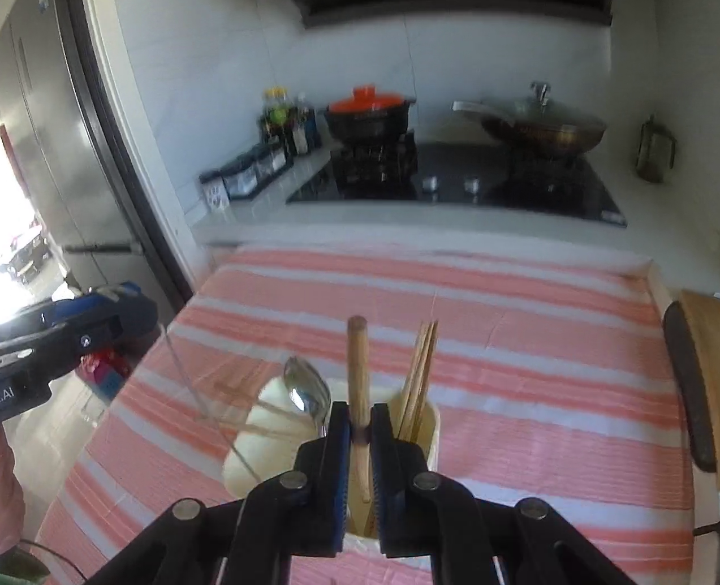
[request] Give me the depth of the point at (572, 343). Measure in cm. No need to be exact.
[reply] 42
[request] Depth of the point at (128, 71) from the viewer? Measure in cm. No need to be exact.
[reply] 53
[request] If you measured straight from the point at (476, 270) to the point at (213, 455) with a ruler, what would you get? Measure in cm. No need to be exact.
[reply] 50
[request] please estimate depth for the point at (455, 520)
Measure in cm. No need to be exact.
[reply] 6
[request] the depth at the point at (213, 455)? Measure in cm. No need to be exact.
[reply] 38
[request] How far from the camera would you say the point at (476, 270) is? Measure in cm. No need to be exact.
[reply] 58
